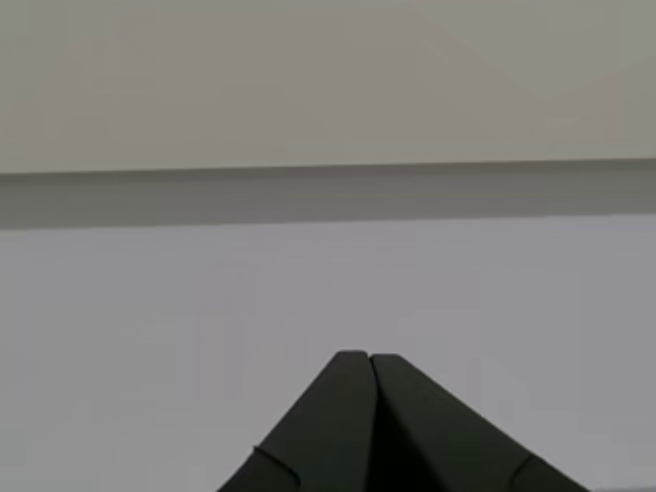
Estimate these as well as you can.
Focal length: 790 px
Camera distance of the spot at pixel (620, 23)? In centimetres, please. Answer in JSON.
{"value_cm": 42.1}

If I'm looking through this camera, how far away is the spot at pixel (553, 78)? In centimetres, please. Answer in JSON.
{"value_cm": 43.1}

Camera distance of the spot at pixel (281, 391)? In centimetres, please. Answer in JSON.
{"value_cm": 54.2}

